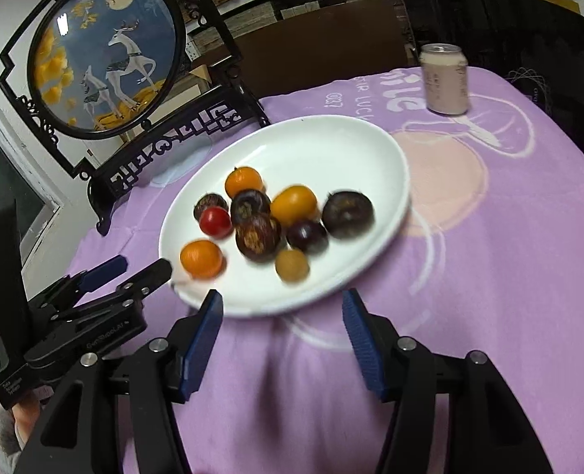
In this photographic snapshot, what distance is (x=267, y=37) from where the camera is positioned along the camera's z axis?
0.806 metres

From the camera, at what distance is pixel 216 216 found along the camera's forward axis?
24.3 centimetres

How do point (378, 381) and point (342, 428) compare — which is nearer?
point (378, 381)

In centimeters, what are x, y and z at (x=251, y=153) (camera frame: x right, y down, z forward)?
(-5.2, -10.9, 32.4)

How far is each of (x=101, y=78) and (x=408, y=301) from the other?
0.509 metres

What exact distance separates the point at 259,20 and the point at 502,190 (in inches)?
42.44

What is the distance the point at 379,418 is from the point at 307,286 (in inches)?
4.20

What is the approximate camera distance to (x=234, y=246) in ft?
0.806

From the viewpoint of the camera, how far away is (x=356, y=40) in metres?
0.737

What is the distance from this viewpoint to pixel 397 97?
0.333 meters

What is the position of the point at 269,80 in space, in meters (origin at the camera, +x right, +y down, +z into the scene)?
(-0.092, -0.669, 0.956)

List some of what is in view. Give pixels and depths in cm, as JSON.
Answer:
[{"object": "small tan fruit", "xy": [292, 264], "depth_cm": 18.3}, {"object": "small plum", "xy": [307, 235], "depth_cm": 19.3}, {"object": "red tomato", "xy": [215, 222], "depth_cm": 24.3}, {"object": "pale drink can", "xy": [445, 79], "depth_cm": 22.8}, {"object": "white oval plate", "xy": [330, 136], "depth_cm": 28.3}]

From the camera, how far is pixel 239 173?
25.8 centimetres

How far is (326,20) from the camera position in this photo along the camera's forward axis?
70.3 cm

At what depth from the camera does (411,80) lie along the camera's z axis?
0.349m

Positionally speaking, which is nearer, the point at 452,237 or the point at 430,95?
the point at 452,237

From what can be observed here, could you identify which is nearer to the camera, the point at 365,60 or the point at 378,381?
the point at 378,381

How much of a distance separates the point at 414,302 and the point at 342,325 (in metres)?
0.052
